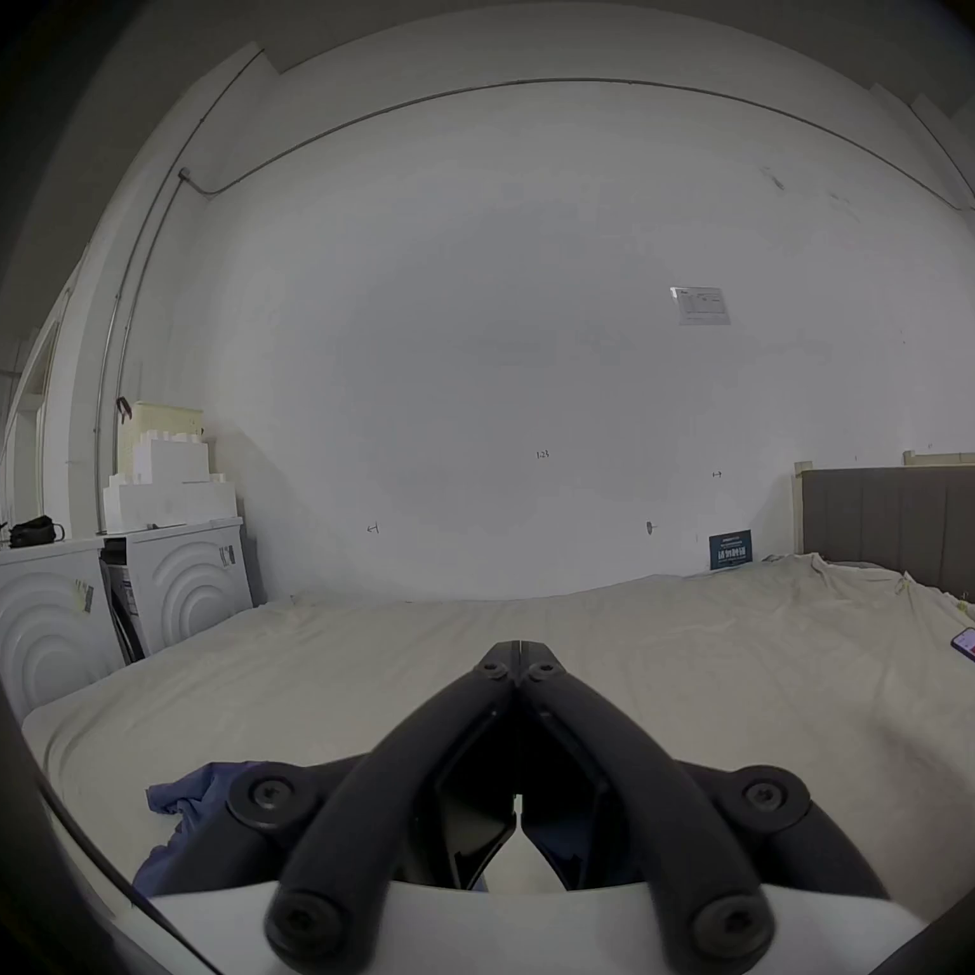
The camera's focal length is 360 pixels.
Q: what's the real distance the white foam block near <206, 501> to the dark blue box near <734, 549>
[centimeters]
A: 197.9 cm.
